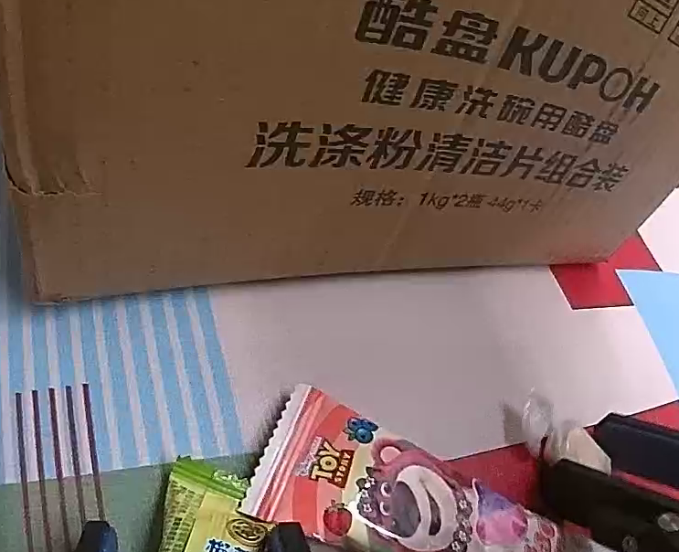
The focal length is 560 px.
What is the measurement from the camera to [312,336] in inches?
6.49

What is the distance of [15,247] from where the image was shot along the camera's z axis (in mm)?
152

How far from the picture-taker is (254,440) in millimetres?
139

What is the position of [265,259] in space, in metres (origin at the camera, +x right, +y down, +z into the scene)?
(-0.020, -0.005, 0.156)

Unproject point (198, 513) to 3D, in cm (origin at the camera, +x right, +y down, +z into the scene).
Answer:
(-3.0, 5.2, 11.2)

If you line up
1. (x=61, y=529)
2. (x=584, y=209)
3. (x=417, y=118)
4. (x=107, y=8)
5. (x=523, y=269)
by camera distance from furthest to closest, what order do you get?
(x=523, y=269) > (x=584, y=209) > (x=417, y=118) > (x=61, y=529) > (x=107, y=8)

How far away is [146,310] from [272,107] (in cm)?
7.2

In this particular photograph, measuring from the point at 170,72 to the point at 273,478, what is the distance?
9.1cm

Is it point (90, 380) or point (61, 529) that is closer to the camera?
point (61, 529)

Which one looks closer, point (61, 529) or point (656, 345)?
point (61, 529)

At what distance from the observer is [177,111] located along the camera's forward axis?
0.105 m

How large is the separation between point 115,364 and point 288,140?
7.4 cm

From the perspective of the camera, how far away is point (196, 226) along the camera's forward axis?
13.5 centimetres

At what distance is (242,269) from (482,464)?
9.0 cm

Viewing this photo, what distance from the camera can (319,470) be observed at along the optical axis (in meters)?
0.128

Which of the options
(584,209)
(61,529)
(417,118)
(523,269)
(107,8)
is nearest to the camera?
(107,8)

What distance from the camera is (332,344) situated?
0.544ft

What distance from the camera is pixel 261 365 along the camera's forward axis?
6.04 inches

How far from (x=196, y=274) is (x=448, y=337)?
0.275 feet

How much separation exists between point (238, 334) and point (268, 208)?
0.129 ft

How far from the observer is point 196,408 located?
0.456 ft

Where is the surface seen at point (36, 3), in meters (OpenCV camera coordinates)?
(-0.045, -0.048, 0.075)

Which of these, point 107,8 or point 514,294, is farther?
point 514,294
